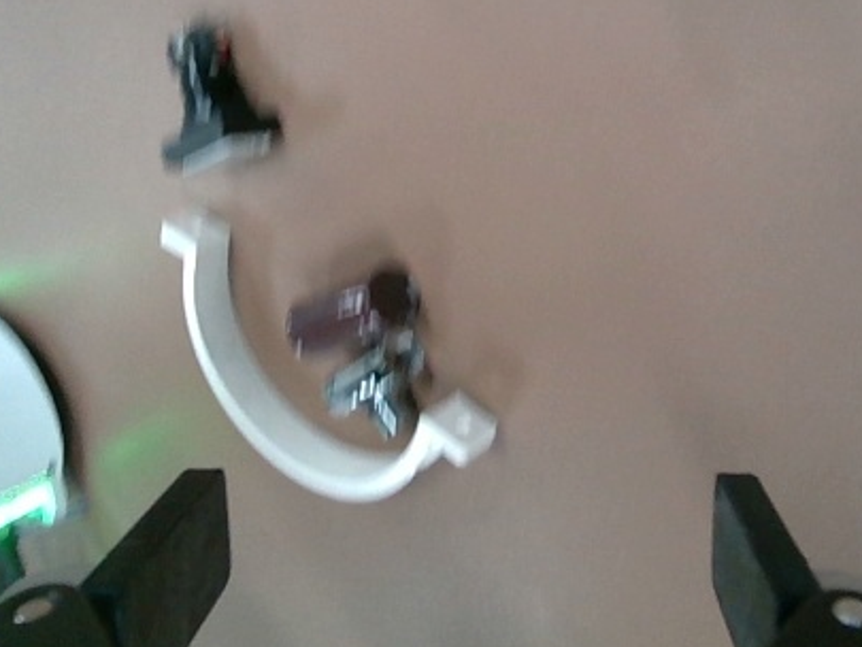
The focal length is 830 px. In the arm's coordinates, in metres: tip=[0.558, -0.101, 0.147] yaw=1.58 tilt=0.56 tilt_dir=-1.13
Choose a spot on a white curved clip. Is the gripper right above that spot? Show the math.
White curved clip: at (456, 428)
Going straight down, the gripper lands at: (704, 264)
Error right in the image: about -0.099 m
Error up in the image: about -0.087 m
Image right, in the arm's axes = (cos(yaw), sin(yaw)) = (cos(1.58), sin(1.58)) = (-0.009, 1.000)
Image up, in the arm's axes = (-sin(yaw), cos(yaw)) = (-1.000, -0.009)
Move = error right * image right + error up * image up = -0.099 * (-0.009, 1.000) + (-0.087) * (-1.000, -0.009) = (0.088, -0.098) m
Goal = tip + move = (0.558, -0.101) + (0.088, -0.098) = (0.646, -0.199) m
Distance to move = sqrt(0.088^2 + (-0.098)^2) = 0.132 m
Lined up (within 0.02 m)? 0.132 >= 0.02, so no
